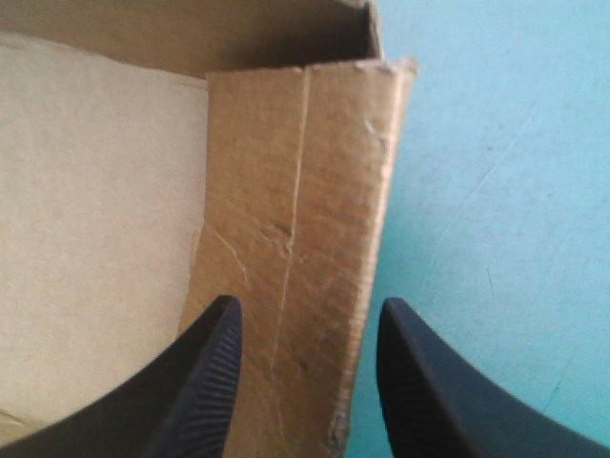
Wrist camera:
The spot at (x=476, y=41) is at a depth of 202 millimetres.
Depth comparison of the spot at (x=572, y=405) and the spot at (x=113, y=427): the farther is the spot at (x=572, y=405).
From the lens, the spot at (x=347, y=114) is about 106 millimetres away.
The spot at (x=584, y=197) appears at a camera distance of 203 millimetres.
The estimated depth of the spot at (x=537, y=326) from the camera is 209 millimetres.
